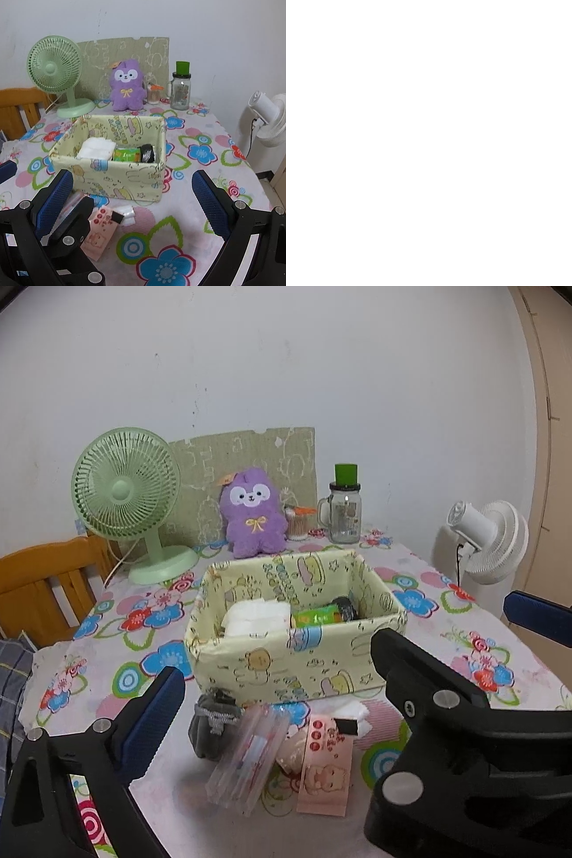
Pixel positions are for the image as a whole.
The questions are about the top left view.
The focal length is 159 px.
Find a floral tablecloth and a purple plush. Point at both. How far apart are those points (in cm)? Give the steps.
Floral tablecloth: pixel (185, 209), depth ≈ 24.3 cm
Purple plush: pixel (127, 85), depth ≈ 58.2 cm
Difference across the image ≈ 32.2 cm
Depth difference = 58.2 - 24.3 = 33.9 cm
Straight-line distance = sqrt(difference across the image^2 + depth difference^2) = sqrt(32.2^2 + 33.9^2) = 46.8 cm
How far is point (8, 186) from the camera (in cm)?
28.2
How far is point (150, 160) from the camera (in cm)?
30.8
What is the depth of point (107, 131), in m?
0.368
